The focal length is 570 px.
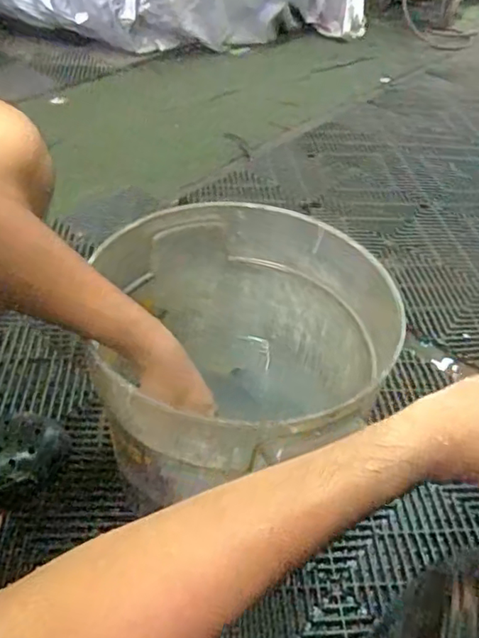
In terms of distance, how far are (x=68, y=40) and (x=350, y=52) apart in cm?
99.2

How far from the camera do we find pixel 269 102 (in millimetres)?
1655

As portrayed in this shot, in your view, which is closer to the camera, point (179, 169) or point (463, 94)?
point (179, 169)

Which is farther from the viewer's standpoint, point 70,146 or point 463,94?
point 463,94

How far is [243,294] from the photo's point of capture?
2.410 ft

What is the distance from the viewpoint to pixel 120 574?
30.1 centimetres

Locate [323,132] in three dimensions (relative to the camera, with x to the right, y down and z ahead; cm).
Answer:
(22.5, -49.6, 149.1)

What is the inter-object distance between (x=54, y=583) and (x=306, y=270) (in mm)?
460

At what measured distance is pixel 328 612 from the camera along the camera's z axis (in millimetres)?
637

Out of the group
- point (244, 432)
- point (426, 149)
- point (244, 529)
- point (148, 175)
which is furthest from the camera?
point (426, 149)

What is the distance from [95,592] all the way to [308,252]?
0.46 m

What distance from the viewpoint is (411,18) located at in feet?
7.47

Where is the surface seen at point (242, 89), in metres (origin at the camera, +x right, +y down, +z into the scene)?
(0.008, -0.682, 1.660)

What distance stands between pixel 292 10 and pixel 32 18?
88.9cm

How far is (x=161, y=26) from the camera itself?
164.9cm

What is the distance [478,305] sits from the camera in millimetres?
1047

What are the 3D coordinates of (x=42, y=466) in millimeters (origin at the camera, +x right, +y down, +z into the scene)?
(-240, 179, 699)

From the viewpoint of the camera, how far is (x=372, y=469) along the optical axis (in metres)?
0.32

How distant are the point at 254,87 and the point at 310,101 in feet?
0.58

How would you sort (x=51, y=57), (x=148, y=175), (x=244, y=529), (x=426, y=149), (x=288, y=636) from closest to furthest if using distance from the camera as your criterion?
(x=244, y=529)
(x=288, y=636)
(x=148, y=175)
(x=426, y=149)
(x=51, y=57)

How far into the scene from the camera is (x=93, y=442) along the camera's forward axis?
2.427 ft

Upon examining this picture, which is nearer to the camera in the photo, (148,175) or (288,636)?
(288,636)

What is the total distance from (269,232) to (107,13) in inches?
47.69
